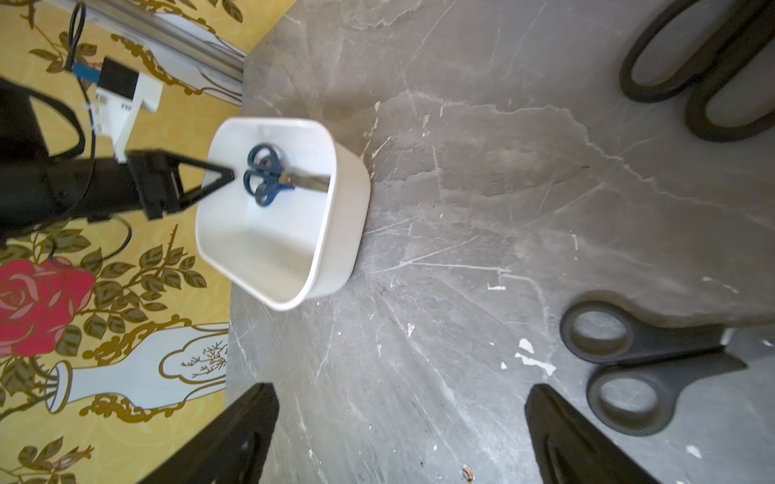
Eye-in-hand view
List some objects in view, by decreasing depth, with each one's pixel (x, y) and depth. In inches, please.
blue-handled scissors: [269, 168]; 13.6 in
white plastic container: [296, 248]; 13.3 in
black-handled scissors: [667, 360]; 5.3 in

